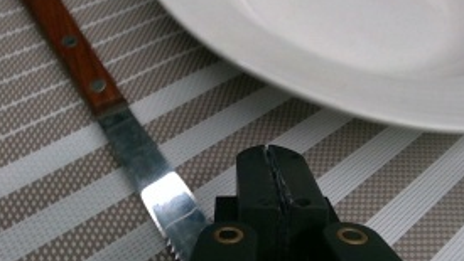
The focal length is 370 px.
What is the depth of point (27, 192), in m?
0.122
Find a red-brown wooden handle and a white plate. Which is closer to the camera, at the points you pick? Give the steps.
Red-brown wooden handle: at (97, 85), depth ≈ 13.8 cm
White plate: at (434, 39), depth ≈ 17.9 cm
Comparison: 13.8 < 17.9
Closer: red-brown wooden handle
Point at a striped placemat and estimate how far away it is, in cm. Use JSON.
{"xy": [14, 226], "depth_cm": 11.5}
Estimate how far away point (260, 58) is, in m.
0.119
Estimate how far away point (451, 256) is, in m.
0.126
